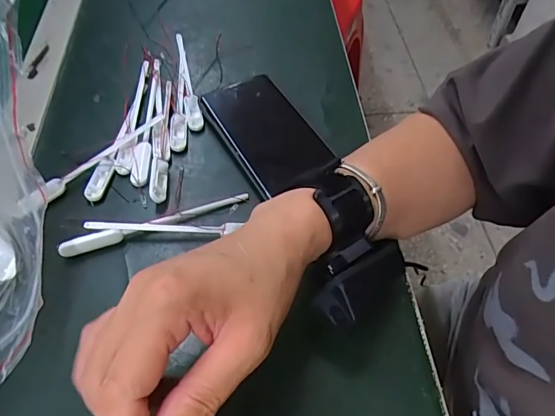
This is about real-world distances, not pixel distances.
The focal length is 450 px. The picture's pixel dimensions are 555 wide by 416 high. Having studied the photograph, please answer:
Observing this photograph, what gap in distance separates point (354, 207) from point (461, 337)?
27.4cm

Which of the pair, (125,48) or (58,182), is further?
(125,48)

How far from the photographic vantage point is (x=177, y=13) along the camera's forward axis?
20.87 inches

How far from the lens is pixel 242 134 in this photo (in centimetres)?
39.3

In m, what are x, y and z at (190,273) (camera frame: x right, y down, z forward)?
(-0.040, 0.030, 0.205)

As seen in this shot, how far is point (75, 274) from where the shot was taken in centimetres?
33.3

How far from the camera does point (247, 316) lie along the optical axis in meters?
0.208

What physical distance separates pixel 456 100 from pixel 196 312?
250mm

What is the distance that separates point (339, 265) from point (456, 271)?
3.144ft

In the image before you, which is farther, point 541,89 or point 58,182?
point 58,182

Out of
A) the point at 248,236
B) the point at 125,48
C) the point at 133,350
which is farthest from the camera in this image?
the point at 125,48

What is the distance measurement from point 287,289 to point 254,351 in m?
0.037

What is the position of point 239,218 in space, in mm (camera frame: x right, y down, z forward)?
(-29, 8, 350)

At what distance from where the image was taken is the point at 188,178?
383 mm

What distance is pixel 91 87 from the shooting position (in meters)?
0.449

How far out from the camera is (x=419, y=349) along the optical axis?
299 mm

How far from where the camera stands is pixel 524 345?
286 millimetres

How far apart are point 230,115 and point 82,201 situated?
0.476 ft

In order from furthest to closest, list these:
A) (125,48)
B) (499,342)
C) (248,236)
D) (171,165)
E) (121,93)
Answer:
1. (125,48)
2. (121,93)
3. (171,165)
4. (499,342)
5. (248,236)

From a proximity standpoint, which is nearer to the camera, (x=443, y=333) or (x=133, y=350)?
(x=133, y=350)

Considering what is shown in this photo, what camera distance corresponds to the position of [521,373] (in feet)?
0.963

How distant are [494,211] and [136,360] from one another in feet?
0.952

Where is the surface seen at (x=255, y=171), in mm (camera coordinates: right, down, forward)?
(-18, -31, 375)
